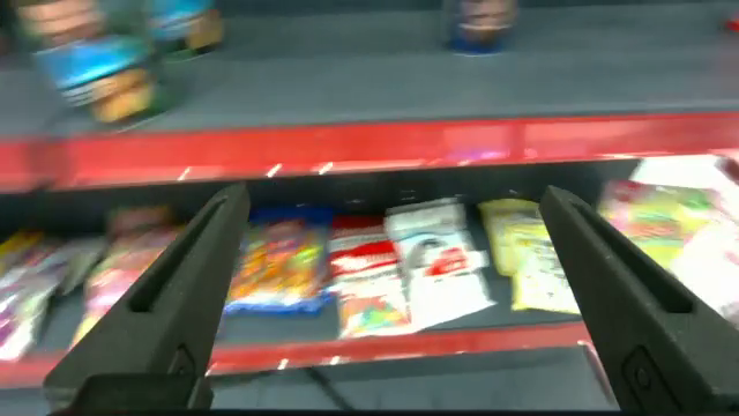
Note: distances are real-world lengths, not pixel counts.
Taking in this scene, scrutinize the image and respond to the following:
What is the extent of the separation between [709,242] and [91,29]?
3.065 feet

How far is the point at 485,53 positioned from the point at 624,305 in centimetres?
40.7

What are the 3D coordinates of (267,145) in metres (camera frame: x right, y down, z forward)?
(-0.091, -0.062, 0.331)

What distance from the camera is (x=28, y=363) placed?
60.4 cm

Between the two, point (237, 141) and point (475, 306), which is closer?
point (237, 141)

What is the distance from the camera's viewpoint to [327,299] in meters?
0.67

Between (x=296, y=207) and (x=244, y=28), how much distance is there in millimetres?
364

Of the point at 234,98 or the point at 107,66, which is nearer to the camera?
the point at 107,66

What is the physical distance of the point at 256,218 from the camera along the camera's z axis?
757 mm

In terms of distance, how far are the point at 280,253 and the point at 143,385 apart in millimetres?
650

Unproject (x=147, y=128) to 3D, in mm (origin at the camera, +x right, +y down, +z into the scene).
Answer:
(-192, -75, 323)

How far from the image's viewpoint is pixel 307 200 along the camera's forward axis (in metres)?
0.79

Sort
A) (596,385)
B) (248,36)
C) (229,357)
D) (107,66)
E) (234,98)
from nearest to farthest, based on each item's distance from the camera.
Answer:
(107,66) → (234,98) → (248,36) → (229,357) → (596,385)

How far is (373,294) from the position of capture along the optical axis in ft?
2.14

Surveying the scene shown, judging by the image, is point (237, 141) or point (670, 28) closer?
point (237, 141)

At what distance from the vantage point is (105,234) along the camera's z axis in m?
0.79

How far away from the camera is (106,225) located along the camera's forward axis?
79.5cm

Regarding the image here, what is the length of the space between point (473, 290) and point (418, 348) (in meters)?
0.14

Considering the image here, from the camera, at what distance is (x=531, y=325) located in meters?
0.65

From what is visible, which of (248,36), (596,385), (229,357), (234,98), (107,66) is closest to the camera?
(107,66)

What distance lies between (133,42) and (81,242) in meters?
0.64

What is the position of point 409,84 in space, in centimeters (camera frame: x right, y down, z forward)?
(3.8, -13.2, 38.2)

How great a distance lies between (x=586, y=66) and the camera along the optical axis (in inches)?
16.07
